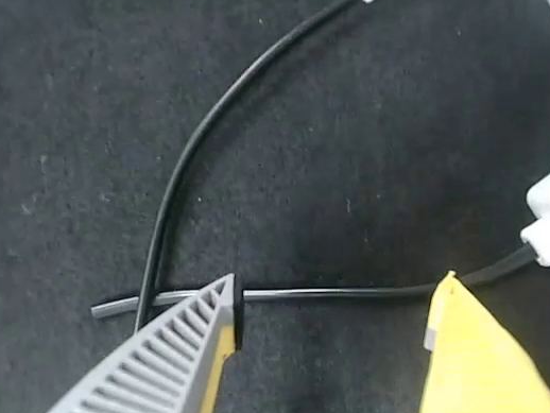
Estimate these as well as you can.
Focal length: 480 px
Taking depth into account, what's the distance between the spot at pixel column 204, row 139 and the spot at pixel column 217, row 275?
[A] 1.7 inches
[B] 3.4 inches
[A]
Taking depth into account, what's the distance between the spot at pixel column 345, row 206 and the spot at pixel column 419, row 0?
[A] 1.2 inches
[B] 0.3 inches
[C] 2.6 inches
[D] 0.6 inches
[C]
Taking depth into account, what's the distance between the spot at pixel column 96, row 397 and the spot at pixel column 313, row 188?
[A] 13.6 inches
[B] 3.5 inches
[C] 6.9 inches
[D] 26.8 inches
[B]
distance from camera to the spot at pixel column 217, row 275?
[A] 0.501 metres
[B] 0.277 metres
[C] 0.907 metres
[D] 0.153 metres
[D]
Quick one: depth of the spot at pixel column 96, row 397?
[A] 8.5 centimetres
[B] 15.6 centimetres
[A]
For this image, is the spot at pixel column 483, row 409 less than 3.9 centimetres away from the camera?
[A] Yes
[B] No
[B]
